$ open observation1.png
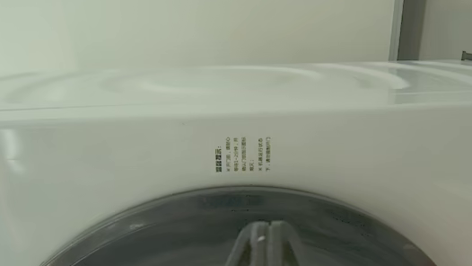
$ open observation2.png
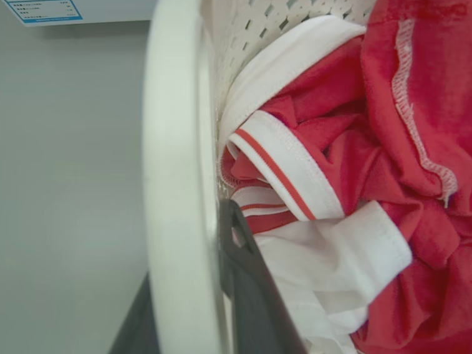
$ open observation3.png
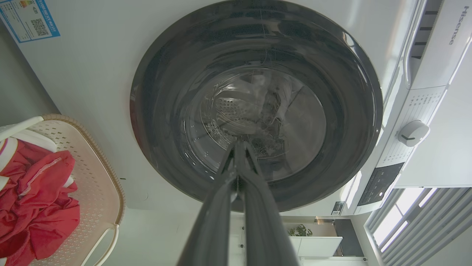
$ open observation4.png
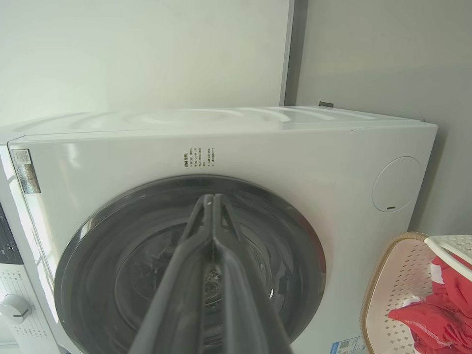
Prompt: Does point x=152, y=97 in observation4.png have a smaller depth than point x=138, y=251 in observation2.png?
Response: No

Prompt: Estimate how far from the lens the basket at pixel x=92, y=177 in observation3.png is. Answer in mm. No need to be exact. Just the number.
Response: 414

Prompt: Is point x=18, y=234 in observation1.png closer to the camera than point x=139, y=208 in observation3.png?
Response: Yes

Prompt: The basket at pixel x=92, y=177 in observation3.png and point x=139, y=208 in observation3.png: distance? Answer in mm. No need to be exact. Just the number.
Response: 241

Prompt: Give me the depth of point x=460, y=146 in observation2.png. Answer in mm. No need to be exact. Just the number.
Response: 145

